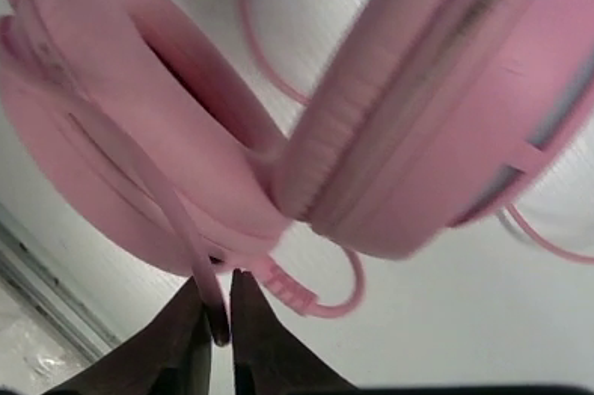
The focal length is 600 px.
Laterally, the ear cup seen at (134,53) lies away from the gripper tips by two centimetres left.
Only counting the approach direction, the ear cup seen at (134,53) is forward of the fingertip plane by four centimetres.
